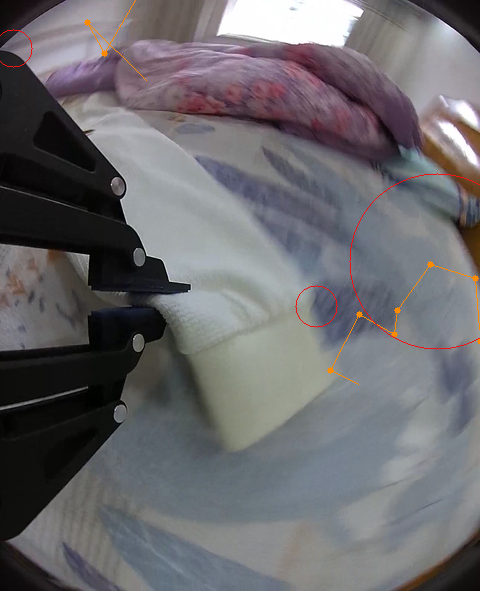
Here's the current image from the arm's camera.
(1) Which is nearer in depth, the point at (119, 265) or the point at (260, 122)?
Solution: point at (119, 265)
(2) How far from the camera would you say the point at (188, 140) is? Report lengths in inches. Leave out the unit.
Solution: 12.3
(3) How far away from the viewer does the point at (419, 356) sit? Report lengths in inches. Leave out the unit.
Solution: 8.4
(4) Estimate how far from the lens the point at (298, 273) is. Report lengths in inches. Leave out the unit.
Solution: 8.6
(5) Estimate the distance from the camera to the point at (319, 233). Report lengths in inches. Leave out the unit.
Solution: 10.4
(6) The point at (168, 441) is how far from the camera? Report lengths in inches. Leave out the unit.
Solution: 5.1
